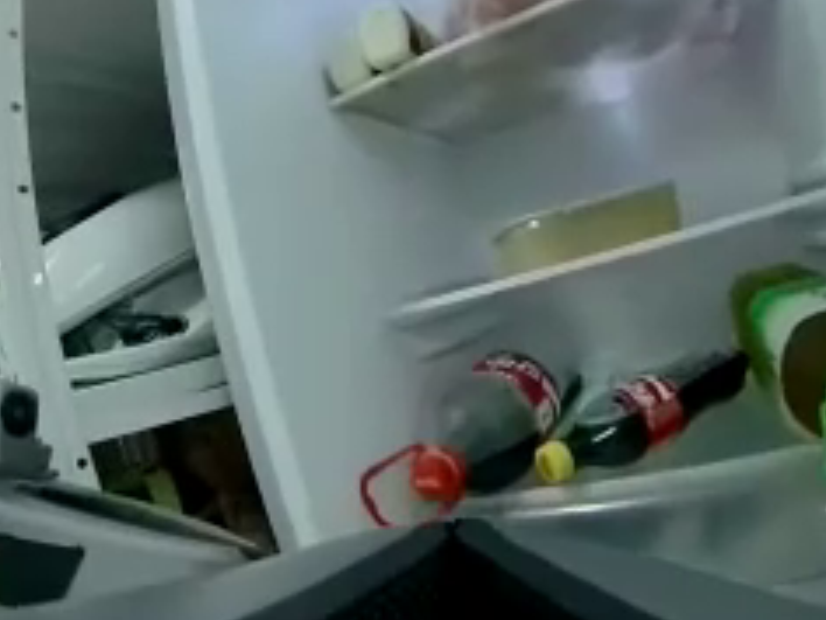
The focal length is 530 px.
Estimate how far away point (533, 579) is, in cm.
8.4
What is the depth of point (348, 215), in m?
0.449
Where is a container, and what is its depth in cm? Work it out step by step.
Pixel: (586, 225)
Edge pixels: (494, 252), (681, 207)
Size in pixels = sqrt((681 - 494)**2 + (252 - 207)**2) = 192 px
True size ~ 16.5 cm
Distance = focal length * true size / size in pixels = 530 * 16.5 / 192 = 45.5 cm
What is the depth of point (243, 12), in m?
0.383
